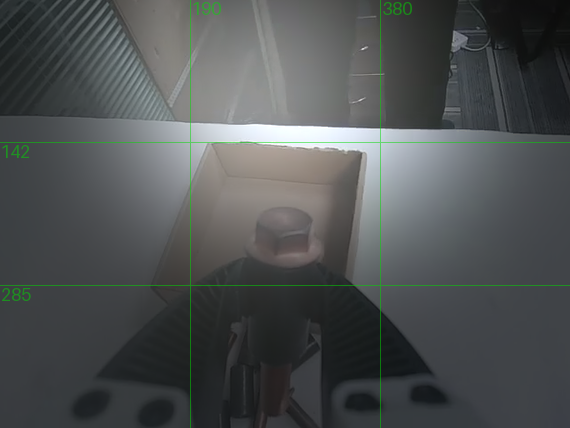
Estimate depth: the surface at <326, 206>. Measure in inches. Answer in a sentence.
The camera is separated from the surface at <326, 206> by 15.2 inches.

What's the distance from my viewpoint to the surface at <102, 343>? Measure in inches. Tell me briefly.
The surface at <102, 343> sits 13.3 inches from the camera.

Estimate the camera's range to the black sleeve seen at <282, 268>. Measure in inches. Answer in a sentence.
By my estimate, the black sleeve seen at <282, 268> is 4.4 inches from the camera.

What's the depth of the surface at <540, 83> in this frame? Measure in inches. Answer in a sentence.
The image puts the surface at <540, 83> at a depth of 50.4 inches.

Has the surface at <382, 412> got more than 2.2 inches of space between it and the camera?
Yes.

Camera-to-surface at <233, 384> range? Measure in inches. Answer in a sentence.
The range from the camera to the surface at <233, 384> is 11.6 inches.

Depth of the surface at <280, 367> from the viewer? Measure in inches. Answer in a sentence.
Relative to the camera, the surface at <280, 367> sits at a depth of 5.3 inches.

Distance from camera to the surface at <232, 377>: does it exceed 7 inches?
Yes.

